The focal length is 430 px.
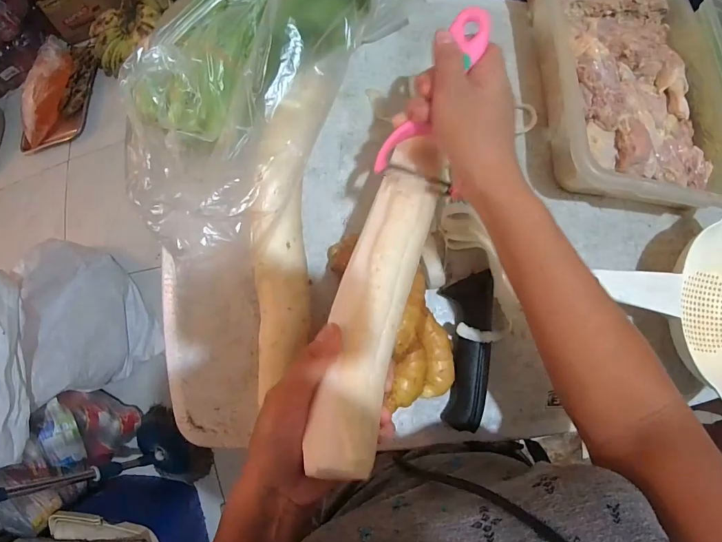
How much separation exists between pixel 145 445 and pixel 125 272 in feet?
1.477

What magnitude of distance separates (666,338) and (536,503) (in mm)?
298

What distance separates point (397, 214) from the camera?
266 mm

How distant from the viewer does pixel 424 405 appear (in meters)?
0.336

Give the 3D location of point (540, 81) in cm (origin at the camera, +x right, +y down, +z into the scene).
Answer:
(18.0, -20.3, 38.4)

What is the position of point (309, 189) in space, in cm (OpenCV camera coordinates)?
(-4.5, -7.0, 36.0)

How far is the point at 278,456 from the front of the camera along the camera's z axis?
0.703ft

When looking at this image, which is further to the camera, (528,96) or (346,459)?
(528,96)

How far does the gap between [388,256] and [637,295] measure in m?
0.206

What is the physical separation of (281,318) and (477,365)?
155 millimetres

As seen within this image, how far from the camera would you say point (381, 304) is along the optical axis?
24.1cm

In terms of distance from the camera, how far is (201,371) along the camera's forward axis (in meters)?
0.329

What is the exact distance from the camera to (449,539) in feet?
0.540

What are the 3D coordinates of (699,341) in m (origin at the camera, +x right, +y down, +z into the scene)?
(0.358, 0.067, 0.342)

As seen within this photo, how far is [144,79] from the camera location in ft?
0.826

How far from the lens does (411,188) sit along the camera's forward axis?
276mm

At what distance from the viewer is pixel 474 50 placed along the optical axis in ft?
0.813

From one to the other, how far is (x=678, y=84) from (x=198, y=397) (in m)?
0.593

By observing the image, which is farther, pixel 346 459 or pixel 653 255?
pixel 653 255

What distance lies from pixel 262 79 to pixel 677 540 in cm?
36.5
